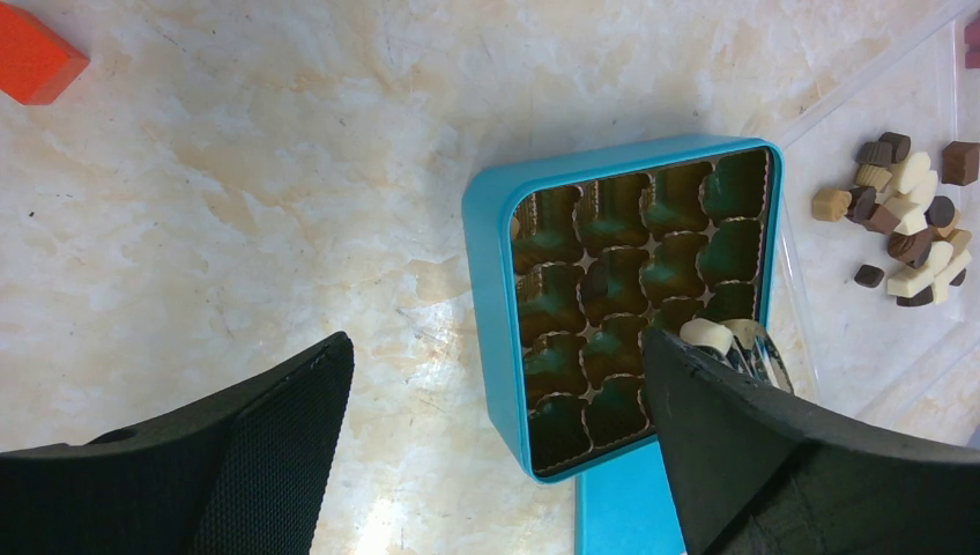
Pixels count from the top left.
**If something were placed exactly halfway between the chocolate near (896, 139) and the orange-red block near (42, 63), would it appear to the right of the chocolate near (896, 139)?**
no

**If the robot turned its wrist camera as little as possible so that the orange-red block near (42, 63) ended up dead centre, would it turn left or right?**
left

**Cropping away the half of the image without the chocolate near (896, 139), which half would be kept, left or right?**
right

